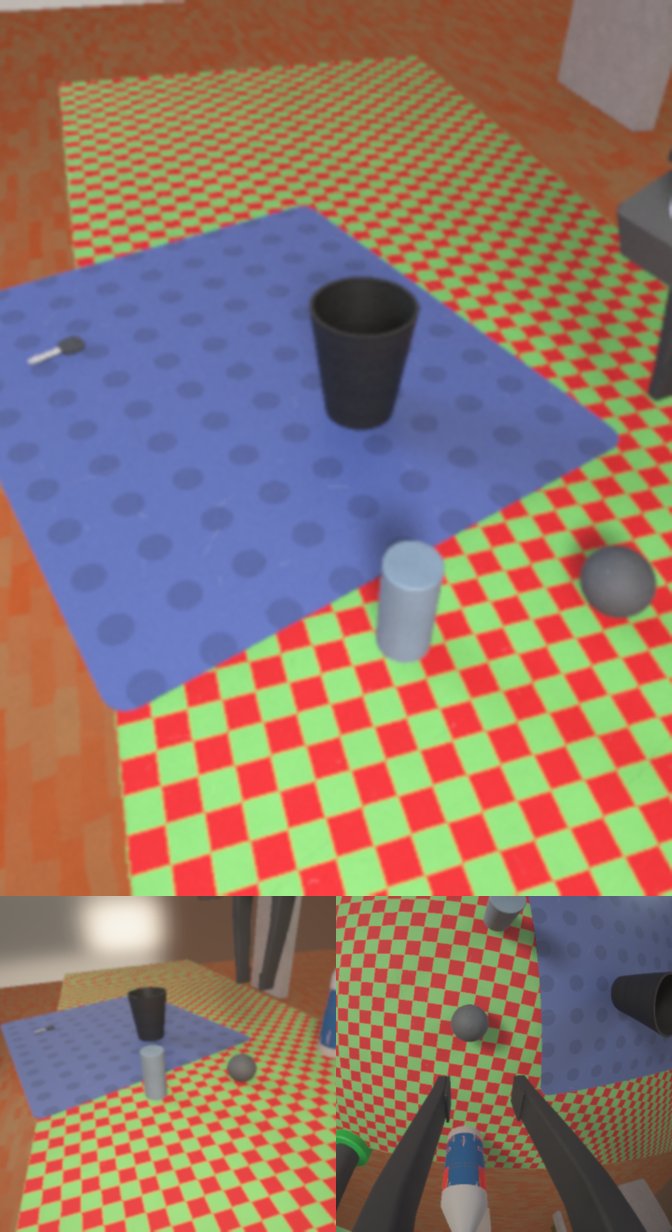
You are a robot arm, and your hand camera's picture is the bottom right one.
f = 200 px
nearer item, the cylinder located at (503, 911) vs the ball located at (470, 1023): the cylinder
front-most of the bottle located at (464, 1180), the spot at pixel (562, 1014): the bottle located at (464, 1180)
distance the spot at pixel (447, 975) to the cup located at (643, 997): 0.23 meters
